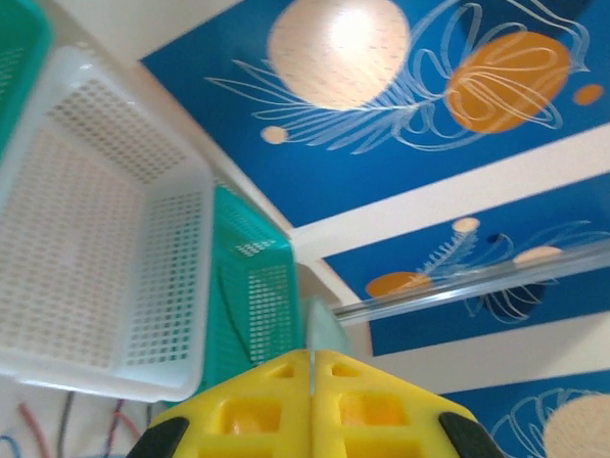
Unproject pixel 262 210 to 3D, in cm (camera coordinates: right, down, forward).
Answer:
(-8.0, -3.5, 75.0)

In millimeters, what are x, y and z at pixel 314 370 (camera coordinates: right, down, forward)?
(2, 28, 81)

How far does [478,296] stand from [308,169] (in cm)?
58.7

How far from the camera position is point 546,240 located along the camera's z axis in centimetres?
86.7

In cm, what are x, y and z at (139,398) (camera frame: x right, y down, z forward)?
(-15.8, 16.2, 38.5)

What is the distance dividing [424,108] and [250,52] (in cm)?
25.7

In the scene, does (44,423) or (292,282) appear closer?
(44,423)

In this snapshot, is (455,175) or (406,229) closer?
(455,175)

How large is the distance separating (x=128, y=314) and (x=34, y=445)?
0.166 m

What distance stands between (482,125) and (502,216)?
0.258 m

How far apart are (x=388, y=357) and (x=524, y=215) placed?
46.7 centimetres

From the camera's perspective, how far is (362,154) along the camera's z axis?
64.6 centimetres

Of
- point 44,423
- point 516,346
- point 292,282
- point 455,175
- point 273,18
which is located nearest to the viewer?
point 44,423

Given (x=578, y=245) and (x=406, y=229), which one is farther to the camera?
(x=578, y=245)

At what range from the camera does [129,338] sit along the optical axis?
19.72 inches

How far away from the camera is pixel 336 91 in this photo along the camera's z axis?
0.547 m

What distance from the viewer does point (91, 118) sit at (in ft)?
1.654

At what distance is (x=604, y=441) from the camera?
746 millimetres

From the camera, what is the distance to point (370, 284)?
100.1cm

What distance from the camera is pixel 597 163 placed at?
67.8 centimetres

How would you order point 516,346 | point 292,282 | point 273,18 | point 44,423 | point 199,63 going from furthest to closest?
point 516,346, point 292,282, point 199,63, point 273,18, point 44,423

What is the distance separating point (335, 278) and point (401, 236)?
0.691 ft

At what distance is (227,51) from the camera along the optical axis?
494 mm
